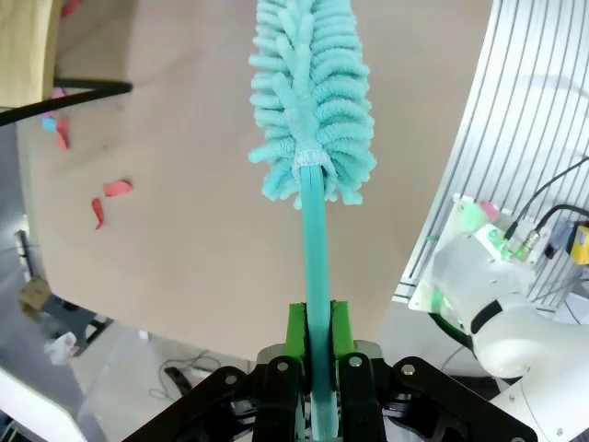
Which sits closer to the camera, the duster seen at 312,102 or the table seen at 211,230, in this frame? duster
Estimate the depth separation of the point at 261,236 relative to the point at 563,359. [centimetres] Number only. 16.9
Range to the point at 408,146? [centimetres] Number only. 36.1
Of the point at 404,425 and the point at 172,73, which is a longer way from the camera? point at 172,73
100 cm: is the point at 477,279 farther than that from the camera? Nope
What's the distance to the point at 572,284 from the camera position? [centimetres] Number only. 57.9
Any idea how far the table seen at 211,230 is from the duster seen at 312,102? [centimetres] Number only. 31.7
